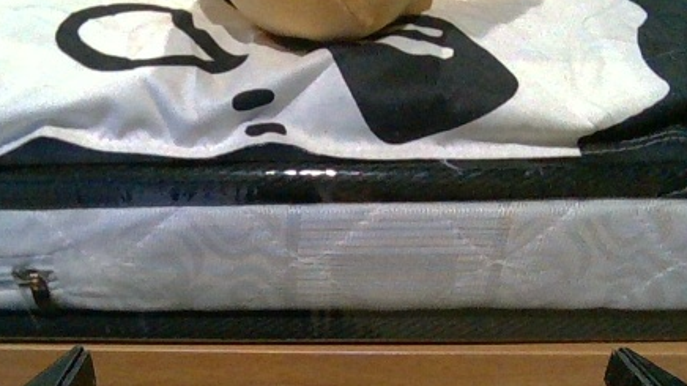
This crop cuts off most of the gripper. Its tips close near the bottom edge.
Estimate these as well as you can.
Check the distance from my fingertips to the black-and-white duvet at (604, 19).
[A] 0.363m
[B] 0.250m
B
